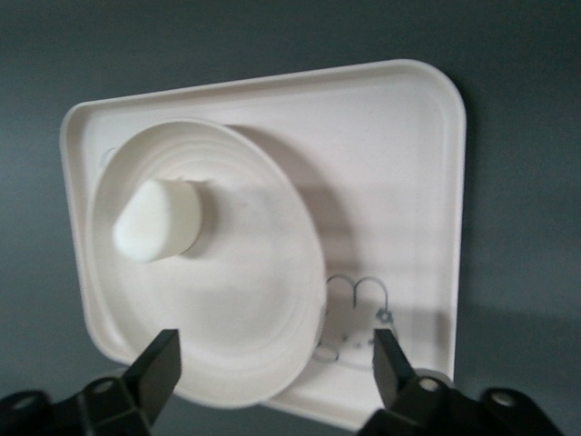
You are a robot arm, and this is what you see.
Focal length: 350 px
[INFO] estimated depth of the point at <339, 184>: 0.21 metres
[INFO] depth reading for the point at <306, 156>: 0.22 metres
[INFO] the point at <124, 67> distance from lens: 0.26 metres
